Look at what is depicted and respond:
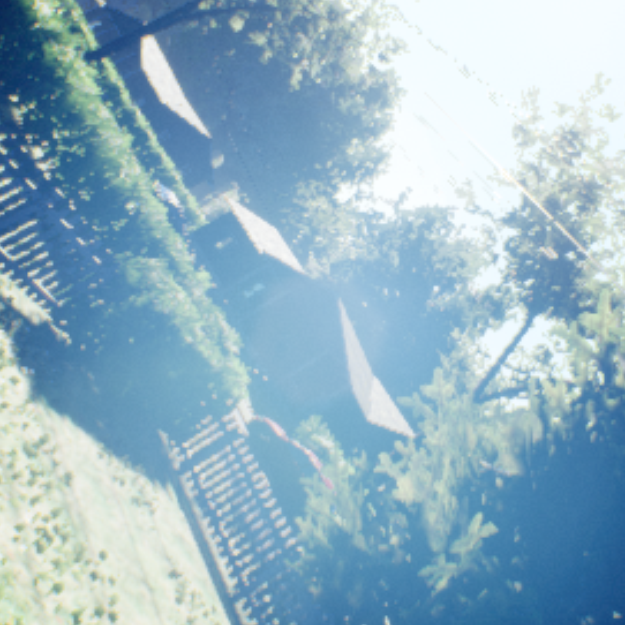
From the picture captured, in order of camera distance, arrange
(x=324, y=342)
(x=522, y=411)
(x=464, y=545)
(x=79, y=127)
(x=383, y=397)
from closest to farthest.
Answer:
(x=464, y=545) < (x=522, y=411) < (x=79, y=127) < (x=324, y=342) < (x=383, y=397)

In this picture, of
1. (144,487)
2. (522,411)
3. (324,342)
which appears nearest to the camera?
(522,411)

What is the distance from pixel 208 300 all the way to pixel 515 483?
7.34 m

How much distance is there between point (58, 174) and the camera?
18579mm

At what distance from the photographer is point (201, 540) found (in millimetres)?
13105

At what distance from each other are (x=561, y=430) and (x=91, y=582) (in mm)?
6219

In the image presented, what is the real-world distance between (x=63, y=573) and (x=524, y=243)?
83.8 feet

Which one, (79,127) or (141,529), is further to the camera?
(79,127)

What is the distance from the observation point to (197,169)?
75.2 metres

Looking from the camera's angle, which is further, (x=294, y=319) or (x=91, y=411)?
(x=294, y=319)

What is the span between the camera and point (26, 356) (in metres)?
9.79

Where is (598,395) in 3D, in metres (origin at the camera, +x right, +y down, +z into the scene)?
(3.99, 1.12, 9.94)

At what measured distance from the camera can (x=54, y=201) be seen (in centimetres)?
983

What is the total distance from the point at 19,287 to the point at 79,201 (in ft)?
21.7

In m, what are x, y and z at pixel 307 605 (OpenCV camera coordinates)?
(0.04, 4.62, 12.59)

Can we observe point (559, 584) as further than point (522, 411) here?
No

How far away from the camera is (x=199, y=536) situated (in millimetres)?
13135

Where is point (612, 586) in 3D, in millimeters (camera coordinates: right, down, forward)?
(4342, 3880, 10579)

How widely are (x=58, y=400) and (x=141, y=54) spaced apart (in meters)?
60.3

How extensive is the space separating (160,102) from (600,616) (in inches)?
2569

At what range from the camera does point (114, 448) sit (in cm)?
1137

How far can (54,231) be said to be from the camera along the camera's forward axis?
33.8 feet

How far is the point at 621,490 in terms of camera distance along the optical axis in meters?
9.71
